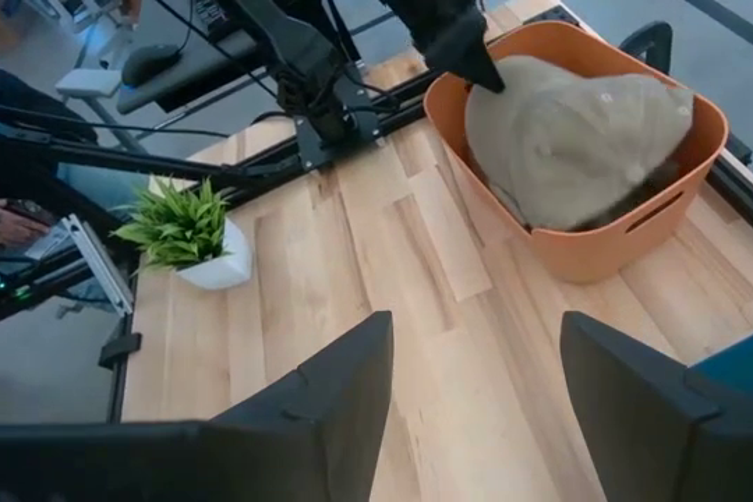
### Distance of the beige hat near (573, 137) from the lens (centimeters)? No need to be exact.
About 36 centimeters

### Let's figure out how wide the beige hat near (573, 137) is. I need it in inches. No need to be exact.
About 5 inches

